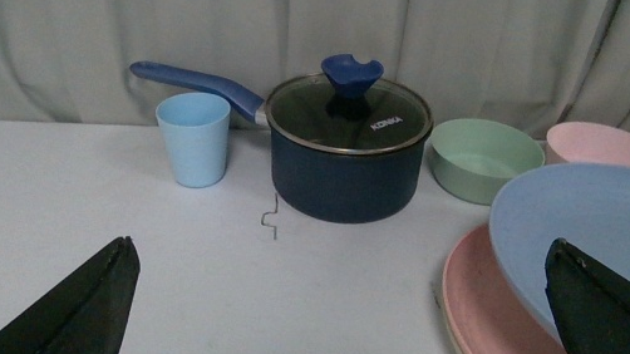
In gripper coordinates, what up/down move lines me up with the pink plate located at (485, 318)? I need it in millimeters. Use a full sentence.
For the arm to point straight at the pink plate located at (485, 318), its up/down shift in gripper coordinates is 245 mm down.
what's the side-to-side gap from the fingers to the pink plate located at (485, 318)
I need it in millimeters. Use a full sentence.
The left/right displacement of the pink plate located at (485, 318) relative to the tool tip is 145 mm right.
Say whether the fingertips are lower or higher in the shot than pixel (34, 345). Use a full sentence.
The fingertips are higher in the shot.
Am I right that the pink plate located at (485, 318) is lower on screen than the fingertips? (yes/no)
Yes.
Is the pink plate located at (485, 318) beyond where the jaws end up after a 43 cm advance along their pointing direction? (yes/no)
no
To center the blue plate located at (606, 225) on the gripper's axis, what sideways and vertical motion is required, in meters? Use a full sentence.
The in-plane displacement from the gripper axis to the blue plate located at (606, 225) amounts to 0.261 m right and 0.204 m down.
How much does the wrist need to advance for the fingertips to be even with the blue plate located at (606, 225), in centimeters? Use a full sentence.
The gripper's remaining advance to be level with the blue plate located at (606, 225) is 24.6 cm.
